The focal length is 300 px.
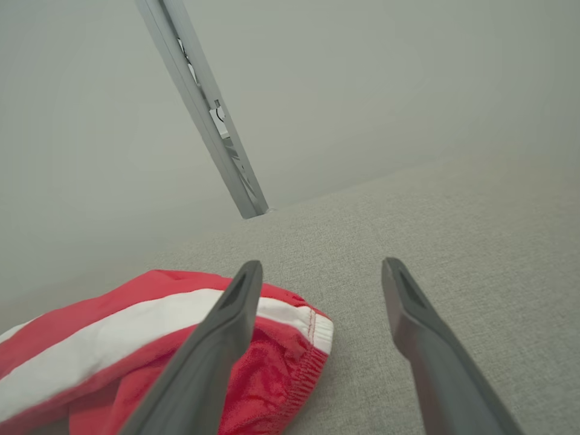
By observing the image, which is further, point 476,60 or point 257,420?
point 476,60

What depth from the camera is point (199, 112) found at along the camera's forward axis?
0.630m

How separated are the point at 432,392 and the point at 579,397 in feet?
0.426

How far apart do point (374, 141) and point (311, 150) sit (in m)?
0.139

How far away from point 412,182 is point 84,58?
62.0cm

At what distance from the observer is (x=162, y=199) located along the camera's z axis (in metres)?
0.703

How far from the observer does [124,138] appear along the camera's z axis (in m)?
0.645

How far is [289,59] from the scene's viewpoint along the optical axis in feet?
1.932

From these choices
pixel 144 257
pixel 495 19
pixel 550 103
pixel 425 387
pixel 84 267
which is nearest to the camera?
pixel 425 387

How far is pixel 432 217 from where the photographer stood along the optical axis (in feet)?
0.924

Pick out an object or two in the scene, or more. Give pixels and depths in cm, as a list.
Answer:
- garment (130, 339): 15.7 cm

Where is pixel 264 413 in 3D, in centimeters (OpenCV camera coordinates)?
(-1.2, 9.3, 13.4)

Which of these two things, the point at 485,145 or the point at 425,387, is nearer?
the point at 425,387

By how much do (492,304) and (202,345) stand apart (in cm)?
18.8

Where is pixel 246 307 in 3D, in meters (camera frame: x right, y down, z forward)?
(-0.012, 0.026, 0.084)

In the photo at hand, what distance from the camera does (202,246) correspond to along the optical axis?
15.20 inches

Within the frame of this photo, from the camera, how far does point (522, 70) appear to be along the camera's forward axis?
578 mm

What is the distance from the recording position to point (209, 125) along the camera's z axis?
2.108 ft
